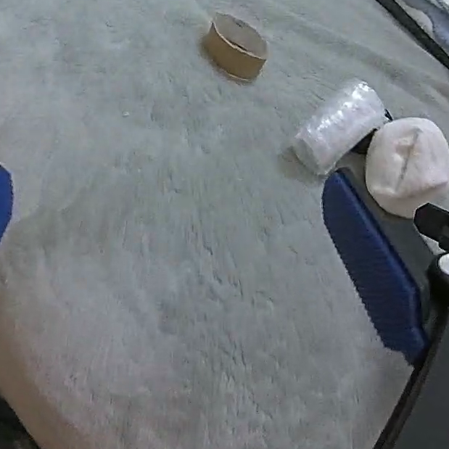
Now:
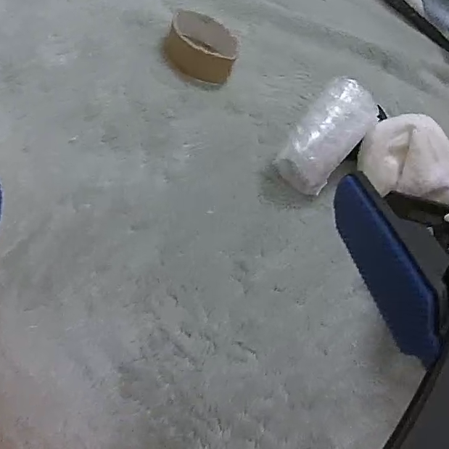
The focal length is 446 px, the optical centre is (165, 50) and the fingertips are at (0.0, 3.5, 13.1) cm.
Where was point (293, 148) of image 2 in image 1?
[307, 132]
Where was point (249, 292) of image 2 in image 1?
[270, 251]
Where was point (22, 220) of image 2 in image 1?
[79, 179]
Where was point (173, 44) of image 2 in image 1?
[212, 42]
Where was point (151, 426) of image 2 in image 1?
[185, 358]
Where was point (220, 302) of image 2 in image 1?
[246, 257]
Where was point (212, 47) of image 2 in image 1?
[245, 47]
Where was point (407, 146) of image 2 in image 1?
[412, 146]
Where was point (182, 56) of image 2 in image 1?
[220, 52]
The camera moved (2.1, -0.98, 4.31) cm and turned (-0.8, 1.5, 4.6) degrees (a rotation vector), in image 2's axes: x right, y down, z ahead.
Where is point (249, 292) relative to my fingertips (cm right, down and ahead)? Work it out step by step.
Same point in image 1: (270, 251)
Lens distortion: too large to triangulate
Depth ~ 18.0 cm
Right of the camera ~ 3.9 cm
Down from the camera ~ 11.1 cm
From the fingertips = (right, down, depth) - fingertips = (3.9, 11.1, 18.0) - (0.0, 3.5, 13.1) = (3.9, 7.6, 4.9) cm
Would closing now pinch that exact spot? no
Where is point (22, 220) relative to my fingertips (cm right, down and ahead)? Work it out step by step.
Same point in image 1: (79, 179)
Lens distortion: too large to triangulate
Depth ~ 19.5 cm
Right of the camera ~ -6.8 cm
Down from the camera ~ 8.1 cm
From the fingertips = (right, down, depth) - fingertips = (-6.8, 8.1, 19.5) - (0.0, 3.5, 13.1) = (-6.8, 4.6, 6.4) cm
Would closing now pinch that exact spot? no
